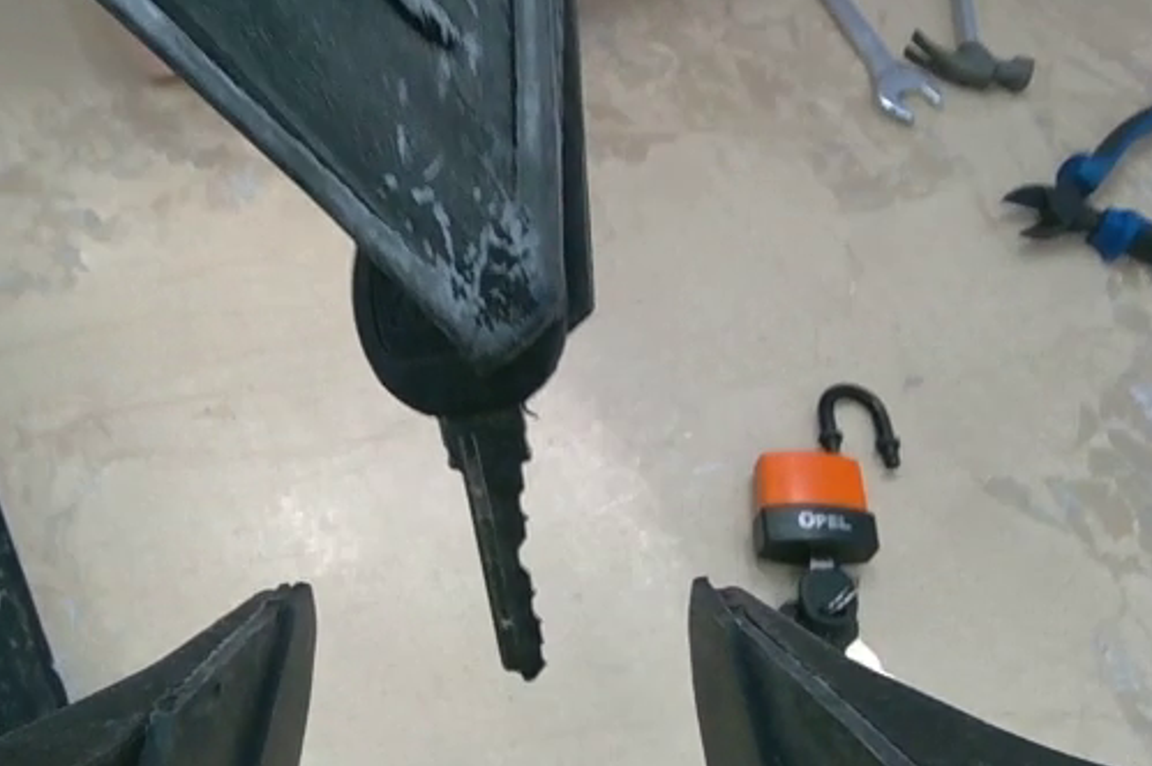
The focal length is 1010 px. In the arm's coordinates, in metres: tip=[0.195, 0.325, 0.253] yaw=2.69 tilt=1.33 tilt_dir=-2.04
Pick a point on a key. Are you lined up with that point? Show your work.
Key: pixel (474, 400)
Where the gripper would land if it went straight down: (504, 573)
Error right in the picture ~ -0.004 m
Error up in the picture ~ 0.009 m
Picture right, in the arm's axes = (cos(yaw), sin(yaw)) = (cos(2.69), sin(2.69)) = (-0.900, 0.436)
Picture up, in the arm's axes = (-sin(yaw), cos(yaw)) = (-0.436, -0.900)
Move = error right * picture right + error up * picture up = -0.004 * (-0.900, 0.436) + 0.009 * (-0.436, -0.900) = (0.000, -0.010) m
Target = tip + move = (0.195, 0.325) + (0.000, -0.010) = (0.195, 0.315) m
Distance to move = sqrt(0.000**2 + (-0.010)**2) = 0.010 m
Lined up (within 0.02 m)? 0.010 < 0.02, so yes
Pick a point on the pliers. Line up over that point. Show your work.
Pliers: pixel (1120, 231)
Where the gripper would land if it went straight down: (504, 573)
Error right in the picture ~ 0.303 m
Error up in the picture ~ 0.249 m
Picture right, in the arm's axes = (cos(yaw), sin(yaw)) = (cos(2.69), sin(2.69)) = (-0.900, 0.436)
Picture up, in the arm's axes = (-sin(yaw), cos(yaw)) = (-0.436, -0.900)
Move = error right * picture right + error up * picture up = 0.303 * (-0.900, 0.436) + 0.249 * (-0.436, -0.900) = (-0.381, -0.092) m
Target = tip + move = (0.195, 0.325) + (-0.381, -0.092) = (-0.186, 0.233) m
Distance to move = sqrt((-0.381)**2 + (-0.092)**2) = 0.392 m
Already lined up (within 0.02 m)? 0.392 >= 0.02, so no
